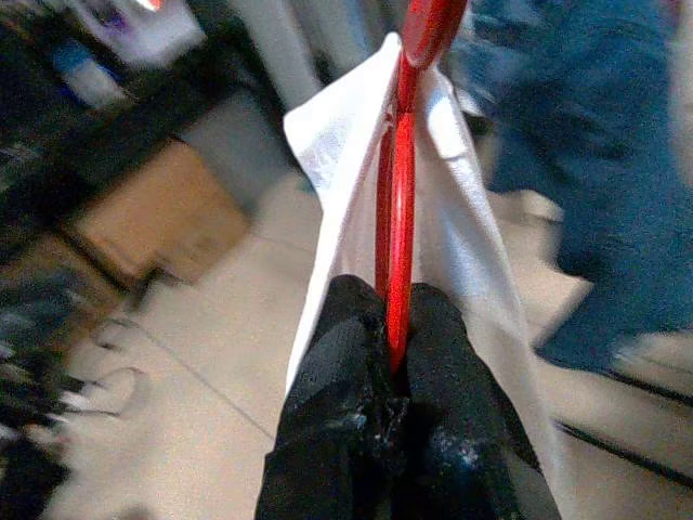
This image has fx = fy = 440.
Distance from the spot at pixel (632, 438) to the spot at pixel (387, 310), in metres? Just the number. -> 0.969
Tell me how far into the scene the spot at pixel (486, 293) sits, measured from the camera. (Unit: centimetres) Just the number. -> 10.2
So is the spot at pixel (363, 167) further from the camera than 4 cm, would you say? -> Yes.
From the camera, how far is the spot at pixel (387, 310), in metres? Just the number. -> 0.072
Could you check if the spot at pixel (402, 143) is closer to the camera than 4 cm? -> No.
